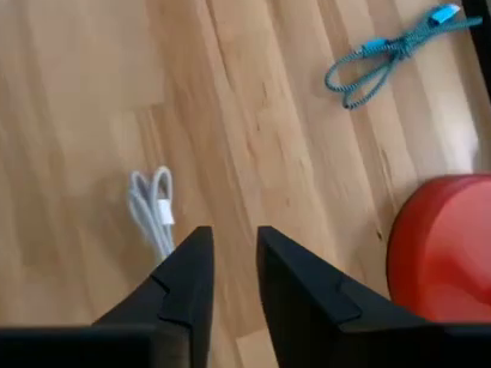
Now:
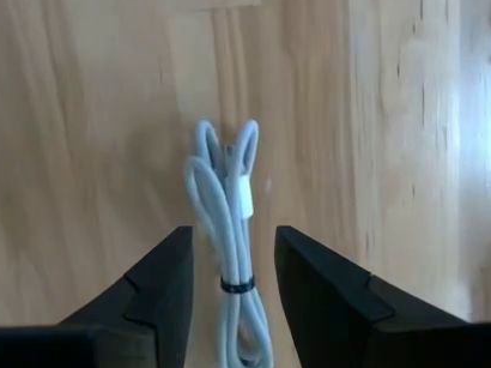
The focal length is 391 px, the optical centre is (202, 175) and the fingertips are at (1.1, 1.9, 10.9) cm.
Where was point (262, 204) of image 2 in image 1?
[182, 220]
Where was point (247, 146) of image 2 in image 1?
[160, 180]
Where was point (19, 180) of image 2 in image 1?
[29, 218]
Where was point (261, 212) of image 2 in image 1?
[182, 225]
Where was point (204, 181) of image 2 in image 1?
[138, 205]
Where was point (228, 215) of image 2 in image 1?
[152, 223]
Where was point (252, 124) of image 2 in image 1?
[163, 168]
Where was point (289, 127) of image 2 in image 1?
[192, 171]
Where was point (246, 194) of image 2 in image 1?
[166, 211]
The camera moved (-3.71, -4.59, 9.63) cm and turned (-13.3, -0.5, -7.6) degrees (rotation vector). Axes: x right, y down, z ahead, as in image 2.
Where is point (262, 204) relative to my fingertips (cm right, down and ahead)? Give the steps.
In image 1: (182, 220)
Lens distortion: small
Without the rotation = (182, 220) rotated by (13.3, 0.5, 7.6) degrees = (186, 126)
Disparity in y = 126 - 204 = -78 px
Pixels from centre = 126 - 175 = -49 px
Depth = (focal length · move down - pixels from centre · move ahead) / disparity = (391 · (-4.59) - (-49) · 9.63) / (-78) = (-1794.69 - (-471.87)) / (-78) = -1322.82 / (-78) = 17.0 cm
Right of the camera = (x - centre x) · depth / focal length = (262 - 202) · 17.0 / 391 = 2.6 cm
Down from the camera = (y - centre y) · depth / focal length = (204 - 175) · 17.0 / 391 = 1.3 cm
Offset = (right, down, depth) - fingertips = (2.6, 1.3, 17.0) - (1.1, 1.9, 10.9) = (1.5, -0.6, 6.1) cm
Would the fingertips close on that exact spot? no
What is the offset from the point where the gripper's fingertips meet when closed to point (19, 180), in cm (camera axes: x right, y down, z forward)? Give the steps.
In image 1: (29, 218)
Lens distortion: small
Without the rotation = (29, 218) rotated by (13.3, 0.5, 7.6) degrees = (34, 104)
Disparity in y = 104 - 180 = -76 px
Pixels from centre = 104 - 175 = -71 px
Depth = (focal length · move down - pixels from centre · move ahead) / disparity = (391 · (-4.59) - (-71) · 9.63) / (-76) = (-1794.69 - (-683.73)) / (-76) = -1110.96 / (-76) = 14.6 cm
Right of the camera = (x - centre x) · depth / focal length = (19 - 202) · 14.6 / 391 = -6.8 cm
Down from the camera = (y - centre y) · depth / focal length = (180 - 175) · 14.6 / 391 = 0.2 cm
Offset = (right, down, depth) - fingertips = (-6.8, 0.2, 14.6) - (1.1, 1.9, 10.9) = (-7.9, -1.7, 3.7) cm
Would the fingertips close on that exact spot? no
